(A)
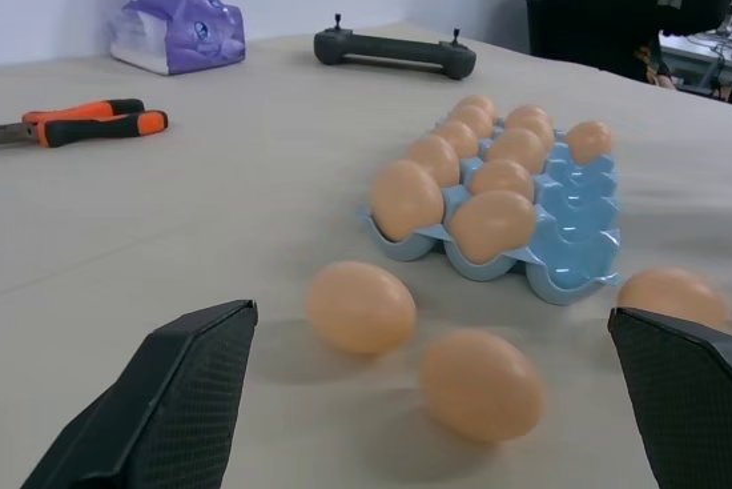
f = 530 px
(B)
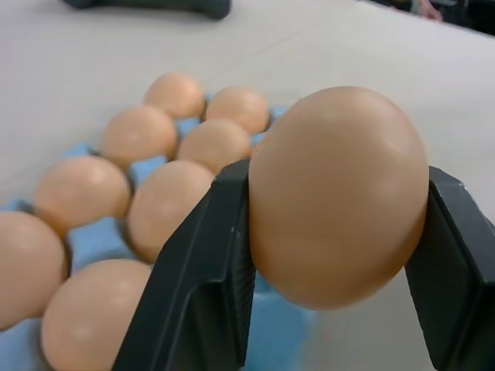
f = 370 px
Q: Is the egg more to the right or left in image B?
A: right
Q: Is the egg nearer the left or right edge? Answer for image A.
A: right
